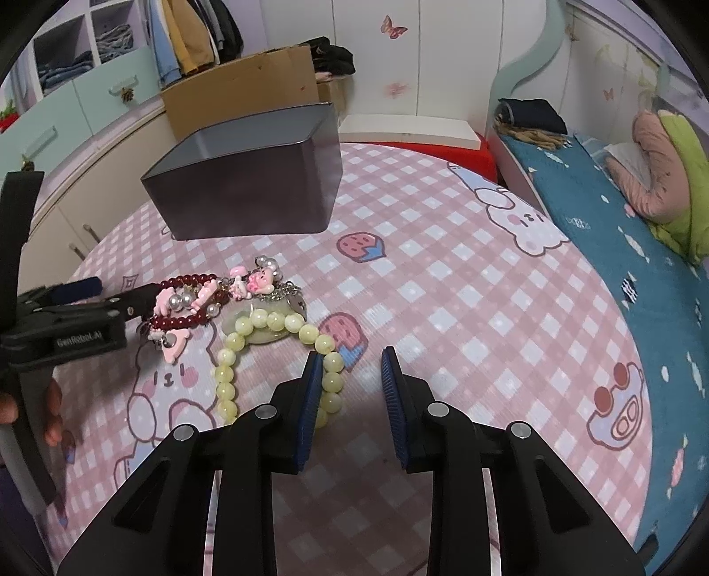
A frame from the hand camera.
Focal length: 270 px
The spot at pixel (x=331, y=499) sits 9.2 cm from the camera.
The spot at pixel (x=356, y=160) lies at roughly 24.6 cm from the camera.
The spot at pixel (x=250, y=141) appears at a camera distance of 21.6 cm.
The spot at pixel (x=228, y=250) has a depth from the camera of 18.7 cm.
